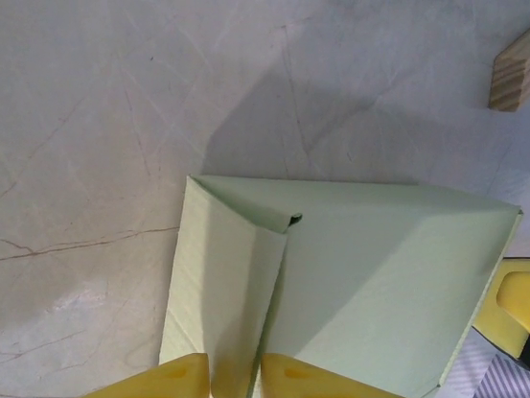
Looking down the gripper's axis, how far ahead of the tips is the small wooden block?
=> 13.5 cm.
How far should the hand move laterally to line up with the small wooden block?
=> Right by 14.4 cm.
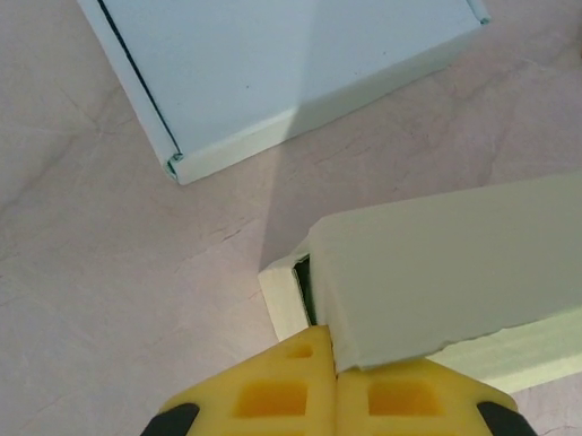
Looking down the gripper's axis, how far ahead of the tips is the box at (250, 29)?
=> 10.9 cm.
How far should the hand move laterally to line up with the box at (250, 29)?
=> Left by 3.2 cm.
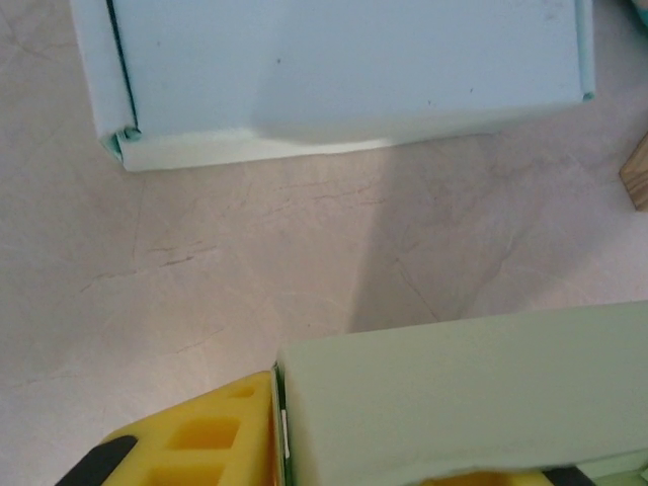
Looking down the gripper's axis, how far ahead of the tips is the paper box at (198, 81)?
=> 2.2 cm.
How far should the hand move laterally to line up with the paper box at (198, 81)?
=> Left by 2.6 cm.
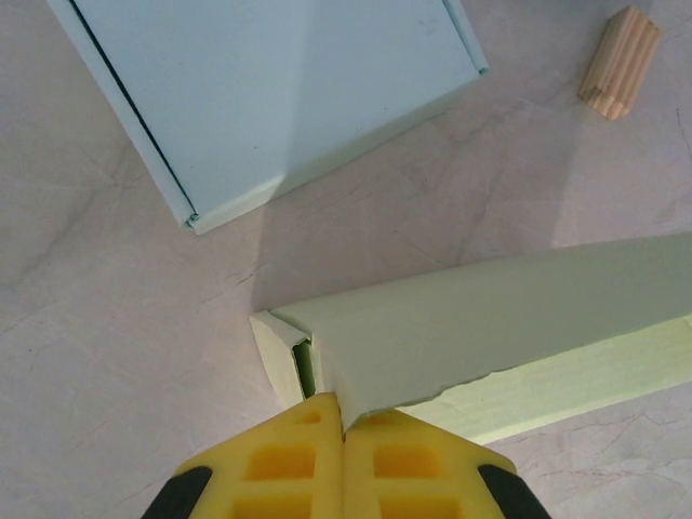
Looking down the gripper's axis, how far ahead of the tips is the small wooden block?
=> 21.6 cm.
How far should the hand move laterally to line up with the small wooden block?
=> Right by 17.4 cm.
